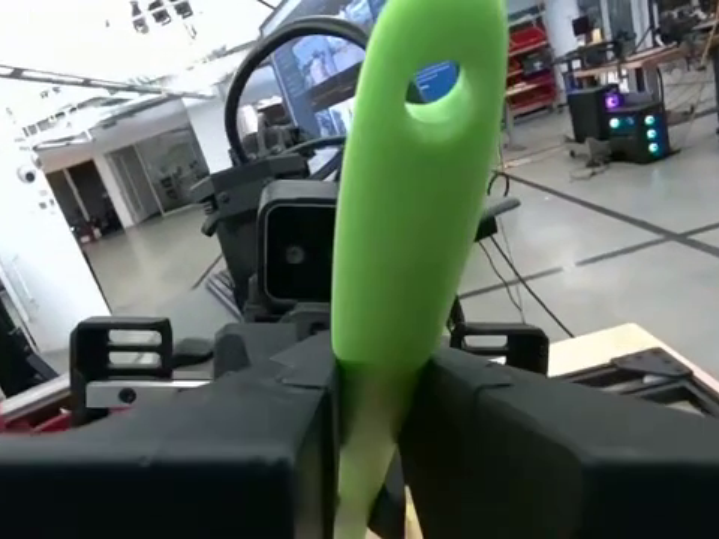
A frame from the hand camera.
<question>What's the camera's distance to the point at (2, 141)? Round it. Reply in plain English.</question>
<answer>Seen from the camera, the point at (2, 141) lies at a depth of 374 cm.</answer>
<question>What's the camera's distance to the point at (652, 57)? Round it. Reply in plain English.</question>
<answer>Seen from the camera, the point at (652, 57) lies at a depth of 435 cm.</answer>
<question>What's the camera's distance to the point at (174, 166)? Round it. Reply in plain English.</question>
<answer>Seen from the camera, the point at (174, 166) lies at a depth of 497 cm.</answer>
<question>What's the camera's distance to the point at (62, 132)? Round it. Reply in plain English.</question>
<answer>Seen from the camera, the point at (62, 132) lies at a depth of 446 cm.</answer>
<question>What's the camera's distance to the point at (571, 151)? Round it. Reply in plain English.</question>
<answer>Seen from the camera, the point at (571, 151) lies at a depth of 524 cm.</answer>
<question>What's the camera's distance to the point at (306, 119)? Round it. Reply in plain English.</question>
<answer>Seen from the camera, the point at (306, 119) lies at a depth of 124 cm.</answer>
